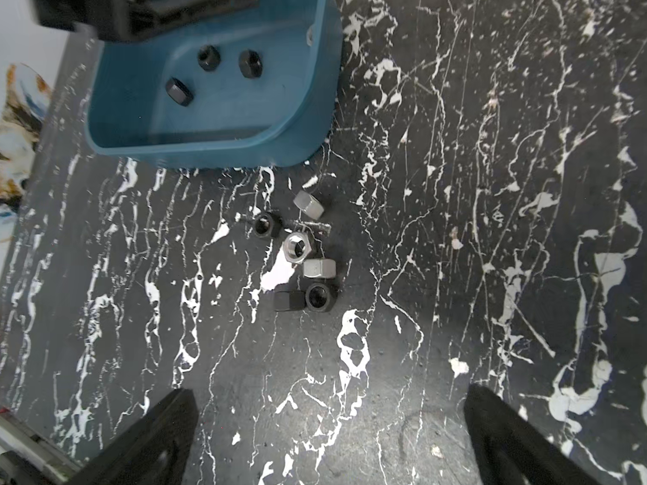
(1) up or down in the cam view to aim at the silver nut located at (305,201)
Solution: Up.
(2) Figure out the distance from the fingertips to the shallow teal plastic storage box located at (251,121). Report lengths in inches. A rough figure will do.
Solution: Roughly 10 inches.
(3) is the black nut located at (251,65) more right than the gripper fingers
True or false?
Solution: False.
(4) Gripper needs to go left or right to reach the silver nut located at (305,201)?
Solution: Left.
